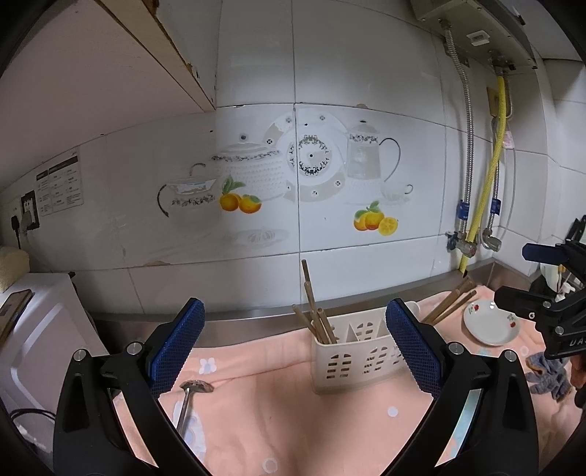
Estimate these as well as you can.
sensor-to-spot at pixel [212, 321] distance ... 374 mm
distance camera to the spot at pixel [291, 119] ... 316 mm
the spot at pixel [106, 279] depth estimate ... 332 mm
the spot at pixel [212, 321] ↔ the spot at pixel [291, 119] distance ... 372 mm
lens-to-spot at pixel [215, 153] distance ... 312 mm
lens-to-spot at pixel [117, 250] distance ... 322 mm
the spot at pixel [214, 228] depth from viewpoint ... 350 mm
